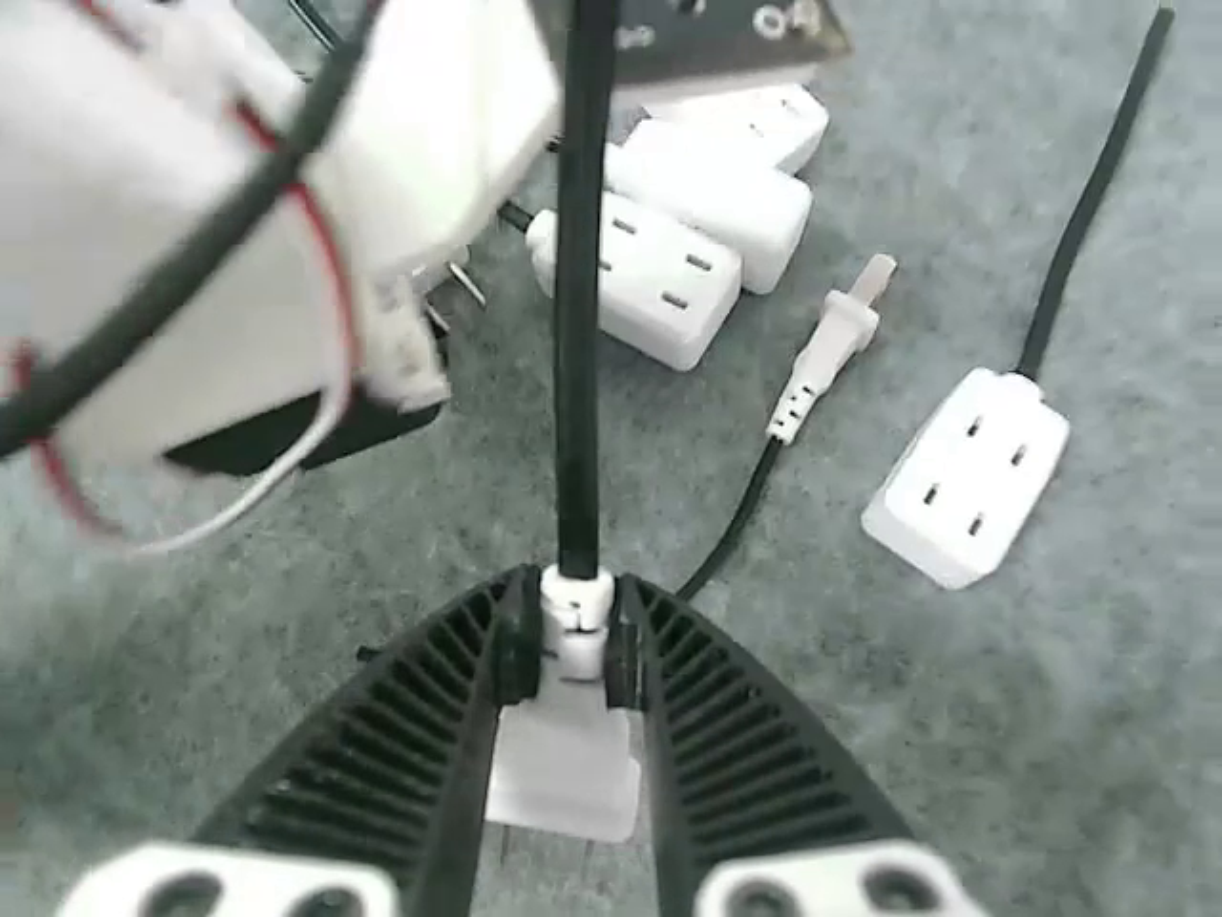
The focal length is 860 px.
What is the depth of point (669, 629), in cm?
11.5
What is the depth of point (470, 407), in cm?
23.9
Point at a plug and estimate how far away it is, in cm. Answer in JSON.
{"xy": [957, 497], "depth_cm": 20.6}
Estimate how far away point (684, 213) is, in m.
0.220
